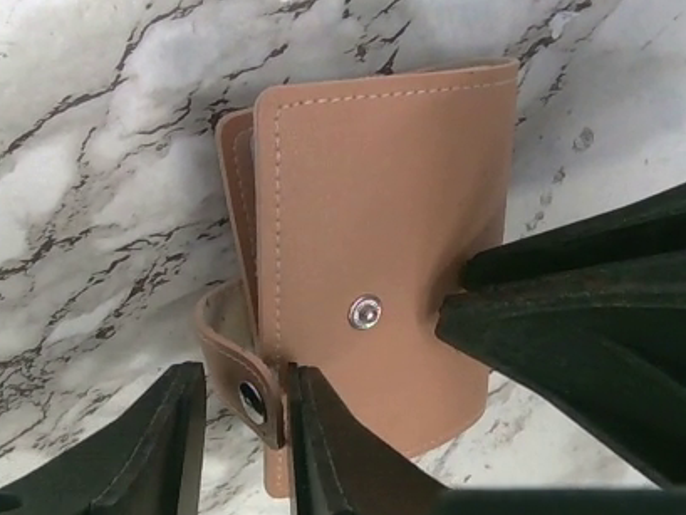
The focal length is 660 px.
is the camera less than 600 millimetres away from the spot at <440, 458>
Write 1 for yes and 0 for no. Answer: 1
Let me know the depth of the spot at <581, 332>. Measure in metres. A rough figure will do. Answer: about 0.14 metres
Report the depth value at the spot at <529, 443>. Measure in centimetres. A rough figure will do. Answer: about 26 centimetres
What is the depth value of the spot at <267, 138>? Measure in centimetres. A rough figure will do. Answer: about 13 centimetres
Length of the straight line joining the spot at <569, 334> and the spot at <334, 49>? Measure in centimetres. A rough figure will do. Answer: about 8 centimetres
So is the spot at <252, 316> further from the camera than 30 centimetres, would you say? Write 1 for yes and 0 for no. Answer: 0
